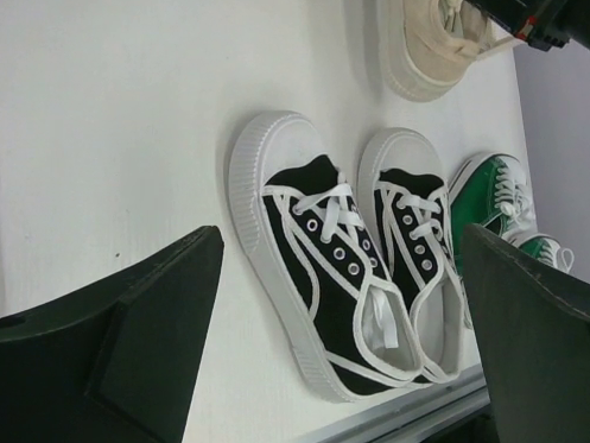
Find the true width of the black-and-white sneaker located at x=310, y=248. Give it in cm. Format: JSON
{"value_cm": 9.2}
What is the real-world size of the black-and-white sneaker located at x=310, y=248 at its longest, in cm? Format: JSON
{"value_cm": 23.0}
